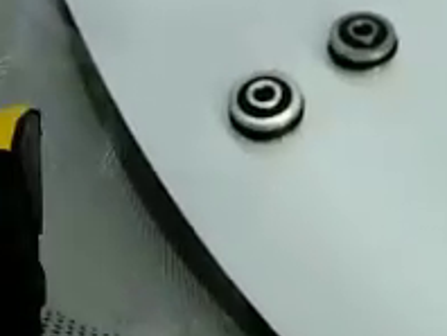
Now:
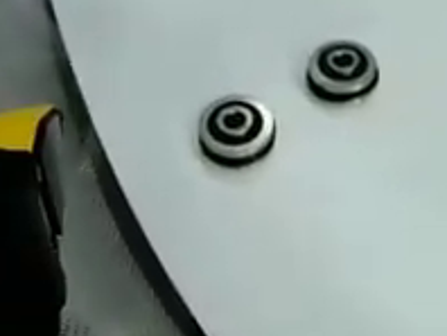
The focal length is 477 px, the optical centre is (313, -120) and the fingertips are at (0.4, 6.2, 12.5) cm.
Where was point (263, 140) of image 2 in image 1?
[293, 113]
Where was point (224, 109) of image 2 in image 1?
[253, 84]
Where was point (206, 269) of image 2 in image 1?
[247, 244]
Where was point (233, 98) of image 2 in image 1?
[260, 73]
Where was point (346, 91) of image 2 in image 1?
[368, 59]
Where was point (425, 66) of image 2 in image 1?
[440, 34]
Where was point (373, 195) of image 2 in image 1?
[403, 159]
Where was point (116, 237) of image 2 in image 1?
[147, 225]
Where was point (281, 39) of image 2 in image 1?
[297, 18]
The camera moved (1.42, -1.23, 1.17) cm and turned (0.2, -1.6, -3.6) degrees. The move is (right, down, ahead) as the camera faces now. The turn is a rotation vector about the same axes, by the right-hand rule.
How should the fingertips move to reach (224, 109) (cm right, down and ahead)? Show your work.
Match in image 1: (253, 84)
Lens distortion: too large to triangulate
Depth ≈ 24.4 cm
Right of the camera ≈ -5.0 cm
Down from the camera ≈ 12.9 cm
From the fingertips = (right, down, depth) − fingertips = (-5.0, 12.9, 24.4) − (0.4, 6.2, 12.5) = (-5.4, 6.7, 11.9) cm
Is that point where the fingertips would close? no
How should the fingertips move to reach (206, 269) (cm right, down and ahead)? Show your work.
Match in image 1: (247, 244)
Lens distortion: too large to triangulate
Depth ≈ 16.8 cm
Right of the camera ≈ -5.1 cm
Down from the camera ≈ 18.7 cm
From the fingertips = (right, down, depth) − fingertips = (-5.1, 18.7, 16.8) − (0.4, 6.2, 12.5) = (-5.5, 12.5, 4.3) cm
Is that point where the fingertips would close? no
